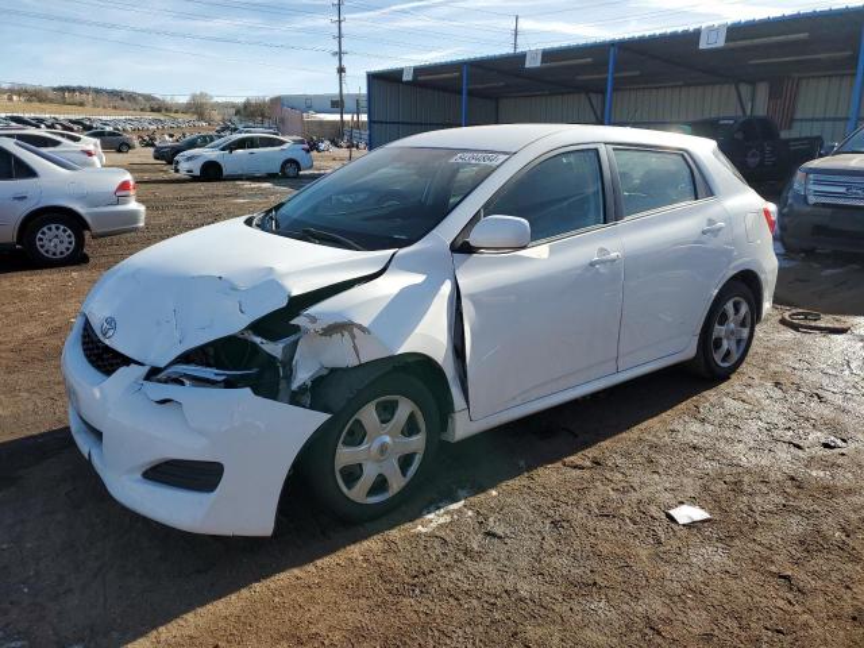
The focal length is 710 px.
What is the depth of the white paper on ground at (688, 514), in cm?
329.4
